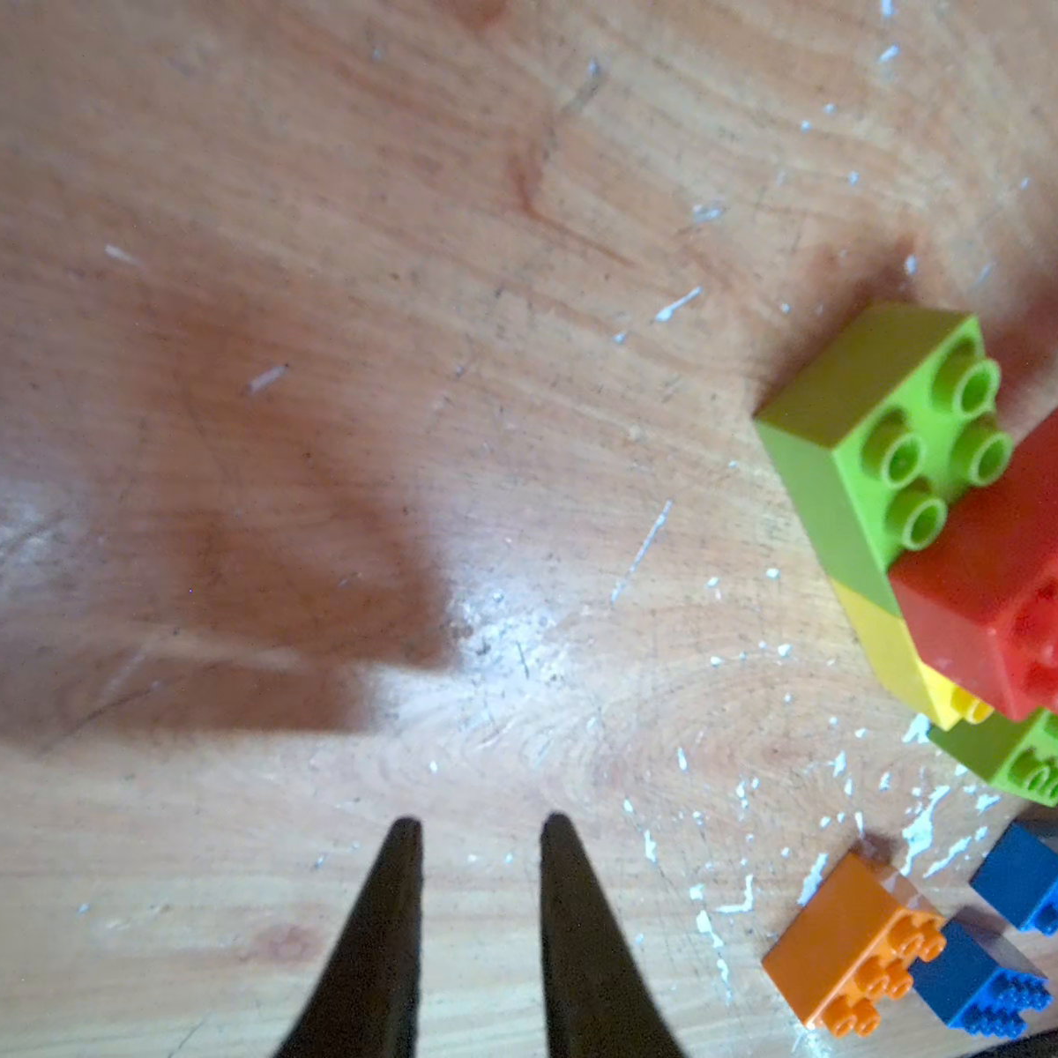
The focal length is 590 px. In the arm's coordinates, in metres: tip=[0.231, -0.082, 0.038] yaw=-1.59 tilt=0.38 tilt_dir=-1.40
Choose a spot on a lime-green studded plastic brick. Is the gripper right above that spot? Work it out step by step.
Lime-green studded plastic brick: pixel (879, 431)
Going straight down, the gripper lands at: (433, 740)
Error right in the picture ≈ 0.074 m
Error up in the picture ≈ 0.056 m
Picture right, in the arm's axes = (cos(yaw), sin(yaw)) = (cos(-1.59), sin(-1.59)) = (-0.019, -1.000)
Picture up, in the arm's axes = (-sin(yaw), cos(yaw)) = (1.000, -0.019)
Move = error right × picture right + error up × picture up = 0.074 × (-0.019, -1.000) + 0.056 × (1.000, -0.019) = (0.055, -0.075) m
Goal = tip + move = (0.231, -0.082) + (0.055, -0.075) = (0.286, -0.157) m
Distance to move = √(0.055² + (-0.075)²) = 0.093 m
Lined up (within 0.02 m)? 0.093 ≥ 0.02, so no
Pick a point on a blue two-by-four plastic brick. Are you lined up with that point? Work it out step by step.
Blue two-by-four plastic brick: pixel (1055, 872)
Going straight down, the gripper lands at: (433, 740)
Error right in the picture ≈ 0.226 m
Error up in the picture ≈ -0.115 m
Picture right, in the arm's axes = (cos(yaw), sin(yaw)) = (cos(-1.59), sin(-1.59)) = (-0.019, -1.000)
Picture up, in the arm's axes = (-sin(yaw), cos(yaw)) = (1.000, -0.019)
Move = error right × picture right + error up × picture up = 0.226 × (-0.019, -1.000) + (-0.115) × (1.000, -0.019) = (-0.119, -0.224) m
Goal = tip + move = (0.231, -0.082) + (-0.119, -0.224) = (0.112, -0.306) m
Distance to move = √((-0.119)² + (-0.224)²) = 0.254 m
Lined up (within 0.02 m)? 0.254 ≥ 0.02, so no
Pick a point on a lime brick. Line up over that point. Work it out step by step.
Lime brick: pixel (1031, 755)
Going straight down, the gripper lands at: (433, 740)
Error right in the picture ≈ 0.167 m
Error up in the picture ≈ -0.041 m
Picture right, in the arm's axes = (cos(yaw), sin(yaw)) = (cos(-1.59), sin(-1.59)) = (-0.019, -1.000)
Picture up, in the arm's axes = (-sin(yaw), cos(yaw)) = (1.000, -0.019)
Move = error right × picture right + error up × picture up = 0.167 × (-0.019, -1.000) + (-0.041) × (1.000, -0.019) = (-0.044, -0.166) m
Goal = tip + move = (0.231, -0.082) + (-0.044, -0.166) = (0.187, -0.248) m
Distance to move = √((-0.044)² + (-0.166)²) = 0.172 m
Already lined up (within 0.02 m)? 0.172 ≥ 0.02, so no
